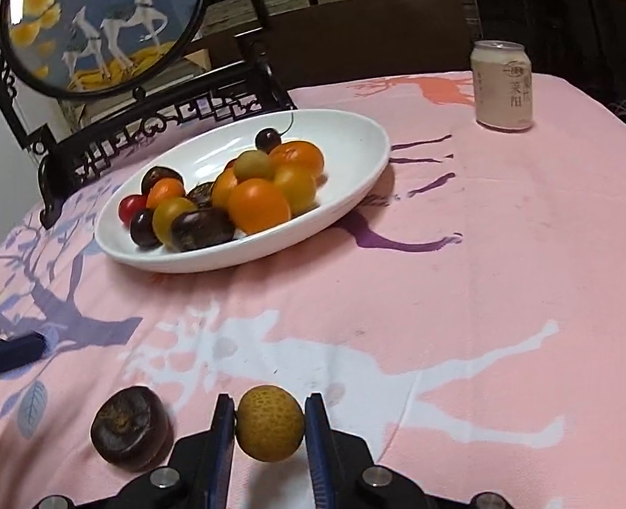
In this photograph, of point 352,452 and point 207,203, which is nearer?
point 352,452

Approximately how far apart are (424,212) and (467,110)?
0.758 ft

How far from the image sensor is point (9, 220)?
3.461 ft

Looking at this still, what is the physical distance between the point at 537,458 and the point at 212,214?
0.705 ft

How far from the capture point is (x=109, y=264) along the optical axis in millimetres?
289

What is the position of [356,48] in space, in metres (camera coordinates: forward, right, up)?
(1.014, 0.143, 0.624)

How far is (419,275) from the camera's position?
0.205 metres

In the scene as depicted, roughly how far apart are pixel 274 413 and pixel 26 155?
154.5cm

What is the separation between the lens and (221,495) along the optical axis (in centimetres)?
7.2

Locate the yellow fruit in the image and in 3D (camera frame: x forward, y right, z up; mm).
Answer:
(270, 422), at (105, -12, -51)

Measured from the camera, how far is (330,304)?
20.3 centimetres

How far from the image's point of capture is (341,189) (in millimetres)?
284

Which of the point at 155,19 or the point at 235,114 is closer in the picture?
the point at 155,19

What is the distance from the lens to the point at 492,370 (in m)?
0.147

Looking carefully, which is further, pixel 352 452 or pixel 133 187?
pixel 133 187

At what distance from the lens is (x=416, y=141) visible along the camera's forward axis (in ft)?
1.126

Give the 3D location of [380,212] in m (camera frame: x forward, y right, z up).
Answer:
(0.260, 0.048, 0.030)

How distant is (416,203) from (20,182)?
4.783 feet
